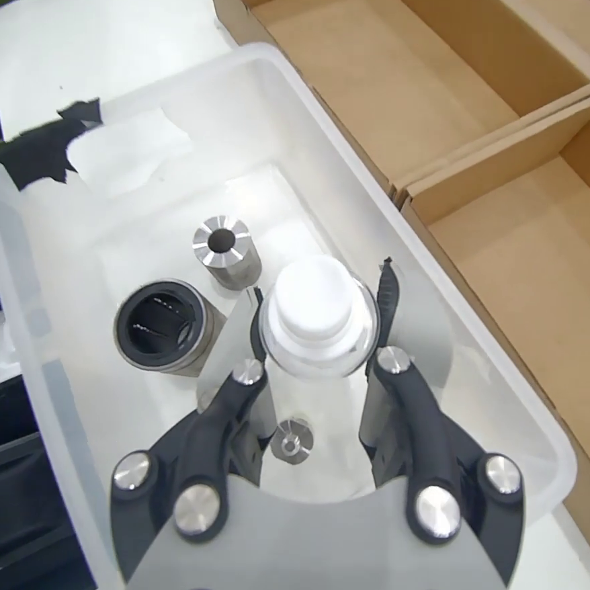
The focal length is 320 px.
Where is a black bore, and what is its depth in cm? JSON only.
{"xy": [164, 330], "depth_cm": 21.0}
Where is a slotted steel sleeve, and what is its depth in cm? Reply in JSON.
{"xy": [225, 250], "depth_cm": 21.8}
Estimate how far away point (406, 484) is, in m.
0.063
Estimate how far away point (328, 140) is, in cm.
18.3
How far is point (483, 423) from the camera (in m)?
0.175
